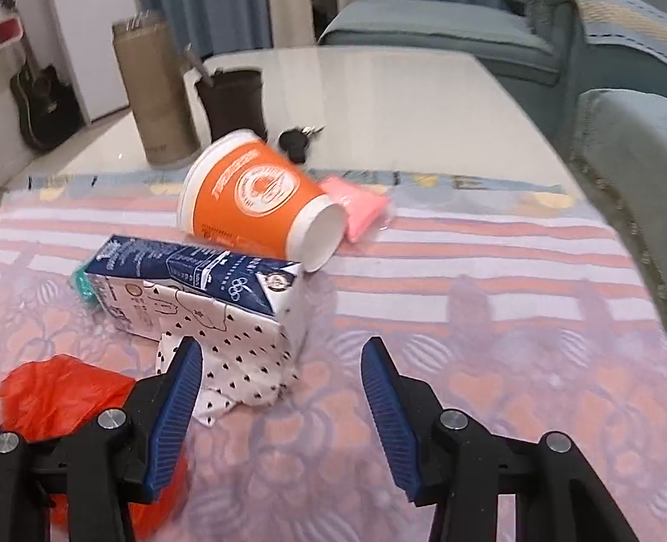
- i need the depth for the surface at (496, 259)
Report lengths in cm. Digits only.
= 26.2
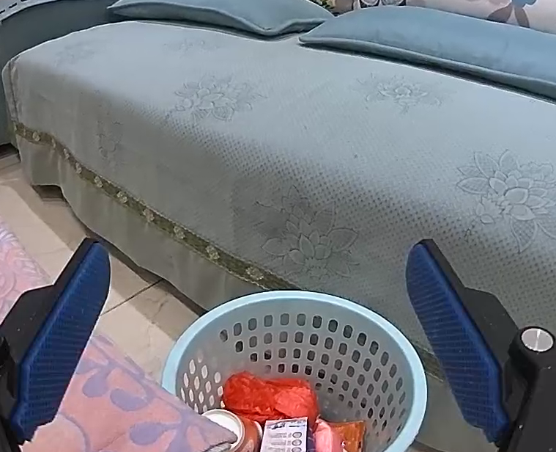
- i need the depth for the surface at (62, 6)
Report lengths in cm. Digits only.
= 107.6
